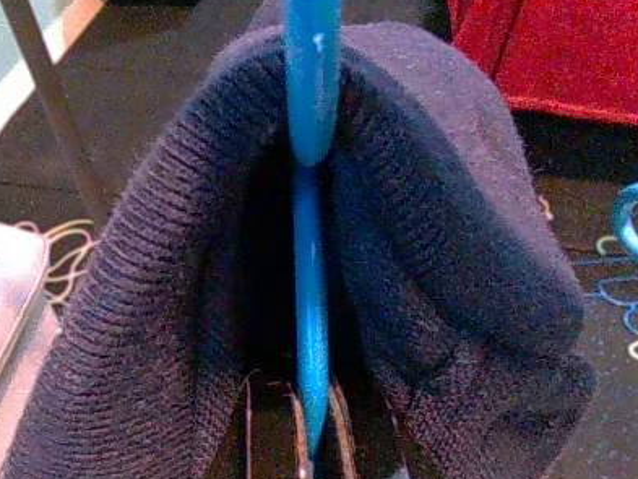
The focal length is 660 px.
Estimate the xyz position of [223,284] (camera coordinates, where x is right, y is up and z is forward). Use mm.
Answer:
(-13, -6, 86)

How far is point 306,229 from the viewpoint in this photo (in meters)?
0.083

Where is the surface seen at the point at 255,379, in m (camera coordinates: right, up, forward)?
(-0.009, -0.020, 0.092)

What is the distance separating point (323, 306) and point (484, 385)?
0.026 meters

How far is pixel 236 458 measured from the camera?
0.081 m

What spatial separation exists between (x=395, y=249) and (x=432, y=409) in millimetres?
24

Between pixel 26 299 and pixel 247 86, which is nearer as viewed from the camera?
pixel 247 86

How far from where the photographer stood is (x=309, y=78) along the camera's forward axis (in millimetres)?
70

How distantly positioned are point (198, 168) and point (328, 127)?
0.015 m

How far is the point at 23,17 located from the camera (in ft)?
1.430

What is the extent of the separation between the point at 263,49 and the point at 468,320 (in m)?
0.043

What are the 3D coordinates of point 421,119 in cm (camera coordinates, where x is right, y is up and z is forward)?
(1.1, 1.4, 7.9)

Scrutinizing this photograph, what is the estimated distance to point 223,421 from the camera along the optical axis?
8.9 cm

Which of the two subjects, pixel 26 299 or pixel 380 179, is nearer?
pixel 380 179

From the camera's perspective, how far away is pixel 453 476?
9.2cm

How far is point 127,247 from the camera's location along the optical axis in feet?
0.250

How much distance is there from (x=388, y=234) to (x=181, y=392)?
0.034 m

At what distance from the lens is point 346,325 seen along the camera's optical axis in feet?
0.310

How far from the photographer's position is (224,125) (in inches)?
2.90

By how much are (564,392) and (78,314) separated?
7.0 cm

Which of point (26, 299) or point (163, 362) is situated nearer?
point (163, 362)
